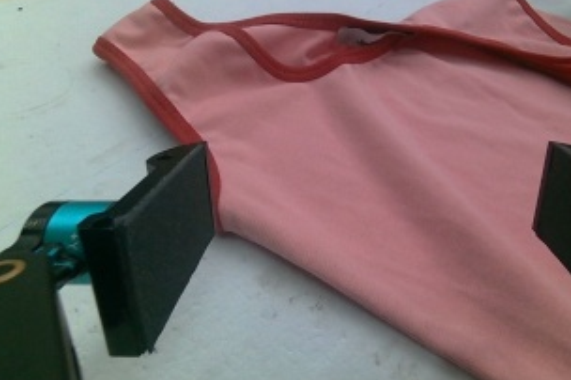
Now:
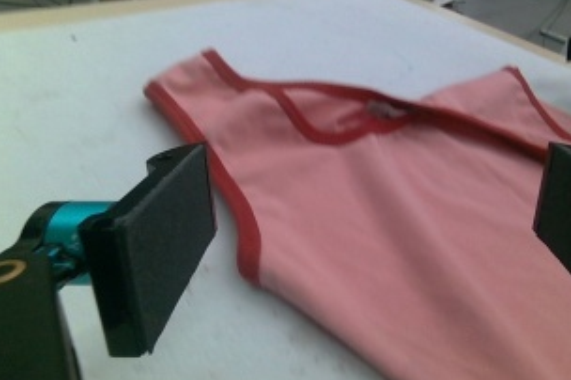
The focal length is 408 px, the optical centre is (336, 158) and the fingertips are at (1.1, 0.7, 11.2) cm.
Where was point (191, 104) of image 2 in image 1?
[143, 55]
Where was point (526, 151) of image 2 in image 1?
[522, 62]
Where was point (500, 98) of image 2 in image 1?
[489, 10]
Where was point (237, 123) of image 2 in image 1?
[193, 68]
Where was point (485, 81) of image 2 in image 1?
out of view
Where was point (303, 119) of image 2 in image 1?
[268, 56]
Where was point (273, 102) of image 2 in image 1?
[231, 41]
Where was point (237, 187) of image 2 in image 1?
[195, 132]
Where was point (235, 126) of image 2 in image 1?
[192, 72]
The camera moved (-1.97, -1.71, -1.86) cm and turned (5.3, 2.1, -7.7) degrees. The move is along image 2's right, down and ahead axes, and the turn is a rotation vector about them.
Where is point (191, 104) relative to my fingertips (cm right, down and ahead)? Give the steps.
Match in image 1: (143, 55)
Lens distortion: small
Corrected for the turn = (143, 55) rotated by (-5.3, -2.1, 7.7) degrees = (142, 67)
Shift in x = 142 - 191 = -49 px
Pixels from centre = 142 - 336 = -194 px
Depth = (focal length · move right - pixels from centre · move ahead) / shift = (408 · (-1.97) - (-194) · (-1.86)) / (-49) = (-803.76 - 360.84) / (-49) = -1164.6 / (-49) = 23.8 cm
Right of the camera = (x - centre x) · depth / focal length = (191 - 336) · 23.8 / 408 = -8.5 cm
Down from the camera = (y - centre y) · depth / focal length = (104 - 158) · 23.8 / 408 = -3.1 cm
From the fingertips = (right, down, depth) - fingertips = (-8.5, -3.1, 23.8) - (1.1, 0.7, 11.2) = (-9.6, -3.8, 12.6) cm
Between the fingers? no
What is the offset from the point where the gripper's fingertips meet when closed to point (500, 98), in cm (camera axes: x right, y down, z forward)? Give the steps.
Match in image 1: (489, 10)
Lens distortion: small
Corrected for the turn = (489, 10) rotated by (-5.3, -2.1, 7.7) degrees = (484, 73)
Shift in y = 73 - 98 = -25 px
Pixels from centre = 73 - 158 = -85 px
Depth = (focal length · move down - pixels from centre · move ahead) / shift = (408 · (-1.71) - (-85) · (-1.86)) / (-25) = (-697.68 - 158.1) / (-25) = -855.78 / (-25) = 34.2 cm
Right of the camera = (x - centre x) · depth / focal length = (500 - 336) · 34.2 / 408 = 13.7 cm
Down from the camera = (y - centre y) · depth / focal length = (98 - 158) · 34.2 / 408 = -5.0 cm
From the fingertips = (right, down, depth) - fingertips = (13.7, -5.0, 34.2) - (1.1, 0.7, 11.2) = (12.6, -5.7, 23.0) cm
Between the fingers? no
